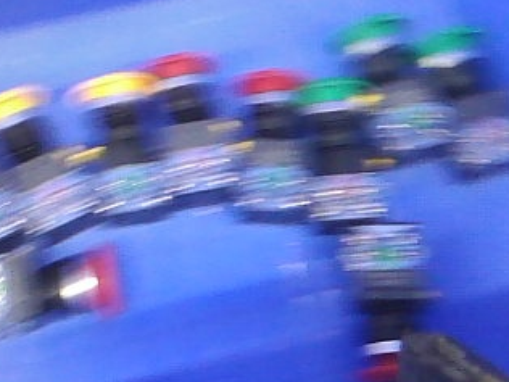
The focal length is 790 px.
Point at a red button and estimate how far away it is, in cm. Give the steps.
Position in the image: (263, 83)
Edges: (235, 85), (302, 77)
Apparent size = sqrt((302 - 235)^2 + (85 - 77)^2) = 67 px
Real size: about 3.5 cm
Depth = focal length * real size / apparent size = 790 * 3.5 / 67 = 41.3 cm
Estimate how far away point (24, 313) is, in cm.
36.4
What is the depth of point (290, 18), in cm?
45.5
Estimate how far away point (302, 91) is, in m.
0.412
